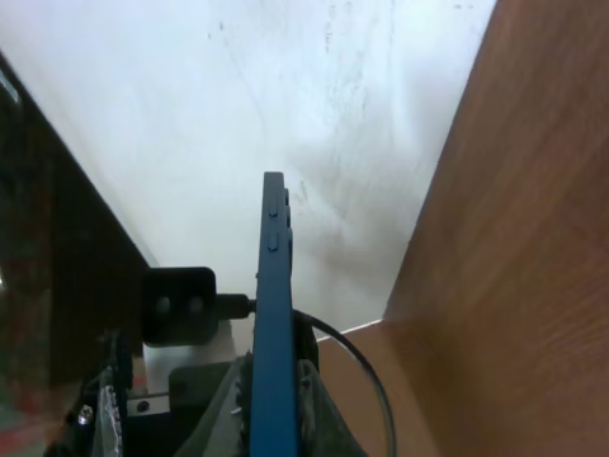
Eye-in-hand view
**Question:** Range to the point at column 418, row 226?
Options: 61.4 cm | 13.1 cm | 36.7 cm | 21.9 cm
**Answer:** 61.4 cm

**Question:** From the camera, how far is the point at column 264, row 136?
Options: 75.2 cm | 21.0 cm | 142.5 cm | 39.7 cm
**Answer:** 39.7 cm

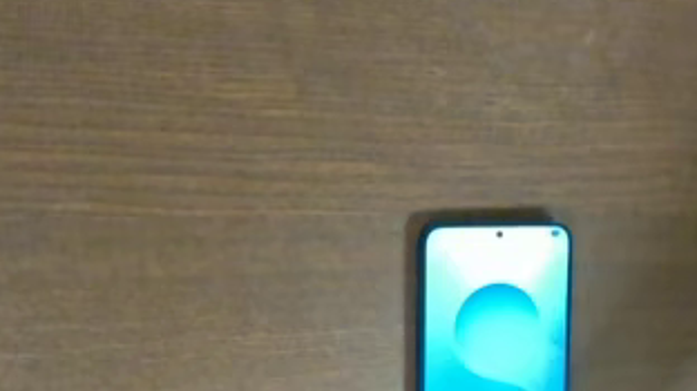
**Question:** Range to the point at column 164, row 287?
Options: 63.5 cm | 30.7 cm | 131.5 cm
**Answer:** 30.7 cm

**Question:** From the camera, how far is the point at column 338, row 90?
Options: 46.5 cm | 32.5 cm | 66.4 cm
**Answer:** 32.5 cm

